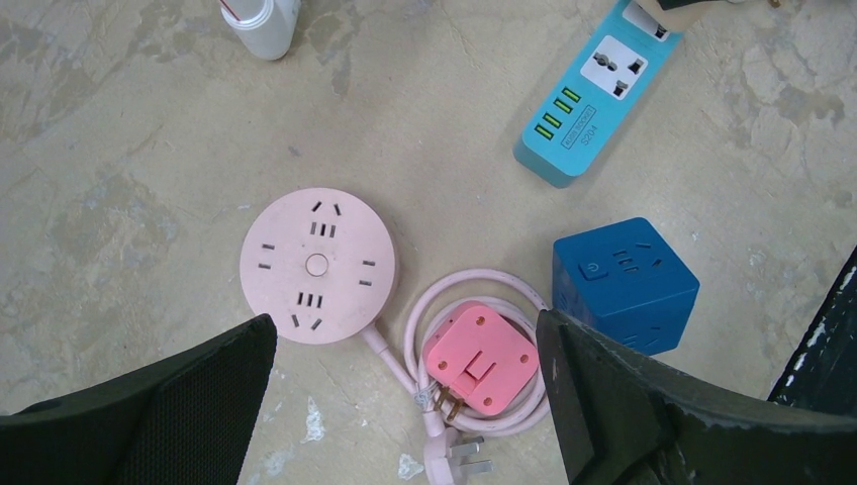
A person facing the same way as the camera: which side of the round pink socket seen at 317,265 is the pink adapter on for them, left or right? right
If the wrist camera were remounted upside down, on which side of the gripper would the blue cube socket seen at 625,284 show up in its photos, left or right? left
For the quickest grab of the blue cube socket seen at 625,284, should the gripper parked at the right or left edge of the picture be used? right
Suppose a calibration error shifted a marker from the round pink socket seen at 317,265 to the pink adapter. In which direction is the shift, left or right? right
